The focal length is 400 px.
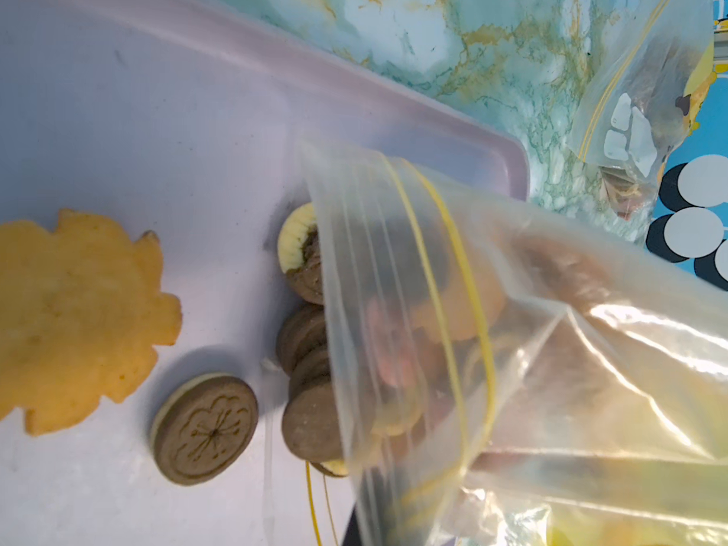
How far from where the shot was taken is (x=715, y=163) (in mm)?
625

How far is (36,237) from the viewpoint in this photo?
88 mm

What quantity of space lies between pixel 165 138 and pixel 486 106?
6.64 inches

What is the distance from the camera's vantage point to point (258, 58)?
0.117m

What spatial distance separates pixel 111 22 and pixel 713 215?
82.9 centimetres

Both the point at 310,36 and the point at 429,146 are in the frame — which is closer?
the point at 310,36

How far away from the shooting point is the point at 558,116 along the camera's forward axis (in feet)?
0.926

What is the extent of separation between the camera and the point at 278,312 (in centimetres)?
14.4

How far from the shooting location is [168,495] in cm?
13.0

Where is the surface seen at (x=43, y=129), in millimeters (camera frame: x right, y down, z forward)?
(-70, -30, 89)

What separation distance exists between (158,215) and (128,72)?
0.033 metres

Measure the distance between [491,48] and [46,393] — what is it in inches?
8.82

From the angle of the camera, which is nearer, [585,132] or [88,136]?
[88,136]

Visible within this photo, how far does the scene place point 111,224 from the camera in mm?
98

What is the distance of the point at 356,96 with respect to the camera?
14.6cm

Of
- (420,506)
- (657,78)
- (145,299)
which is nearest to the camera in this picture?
(420,506)

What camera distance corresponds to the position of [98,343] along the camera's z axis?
3.93 inches

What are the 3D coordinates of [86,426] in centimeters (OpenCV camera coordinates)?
(-7.2, 3.7, 10.7)

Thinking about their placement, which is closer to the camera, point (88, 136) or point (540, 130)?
point (88, 136)

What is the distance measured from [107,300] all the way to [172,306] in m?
0.016

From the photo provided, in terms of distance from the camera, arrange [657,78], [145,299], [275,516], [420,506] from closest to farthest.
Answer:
[420,506]
[145,299]
[275,516]
[657,78]

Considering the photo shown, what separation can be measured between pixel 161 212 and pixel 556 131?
27.7 centimetres

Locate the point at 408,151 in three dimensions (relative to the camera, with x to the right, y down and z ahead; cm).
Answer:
(2.0, -5.0, 17.3)
